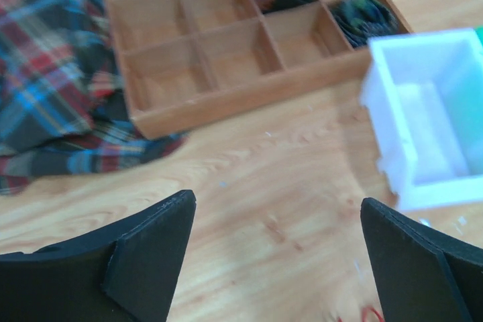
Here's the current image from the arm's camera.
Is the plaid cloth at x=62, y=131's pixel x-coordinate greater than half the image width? no
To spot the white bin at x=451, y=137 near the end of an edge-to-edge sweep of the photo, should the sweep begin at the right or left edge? left
